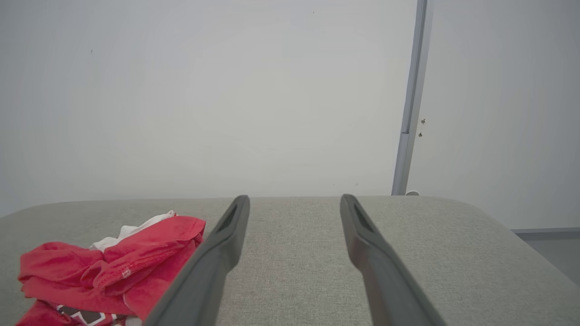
Please determine whether pixel (x=379, y=40) is closer to the camera than pixel (x=191, y=122). Yes.
how far is it pixel (x=498, y=107) to pixel (x=168, y=33)
Roughly is fine. Reply in plain English. The distance of pixel (x=498, y=107) from pixel (x=168, y=33) is about 89 centimeters.
If you measured from the camera, would pixel (x=347, y=50) or pixel (x=329, y=290) be closer? Reply in plain English. Of pixel (x=347, y=50) and pixel (x=329, y=290), the one in front from the camera's view is pixel (x=329, y=290).
Which is farther from the spot the photo was taken from, pixel (x=128, y=148) or pixel (x=168, y=33)? Reply in plain English. As for pixel (x=128, y=148) and pixel (x=168, y=33), the farther away is pixel (x=128, y=148).
How far does pixel (x=347, y=50) sit from pixel (x=379, y=40)? Roughly is fine. Reply in plain English. The distance separating pixel (x=379, y=40) and pixel (x=347, y=50) is roughly 7 centimeters.
What distance separates pixel (x=498, y=107) from the camera? Roughly is fine. Reply in plain English. Pixel (x=498, y=107) lies at roughly 62 centimeters from the camera.
need distance pixel (x=128, y=148) to pixel (x=191, y=122)
Roughly is fine. Reply in plain English. The vector from pixel (x=128, y=148) to pixel (x=191, y=122) has a length of 21 centimeters.
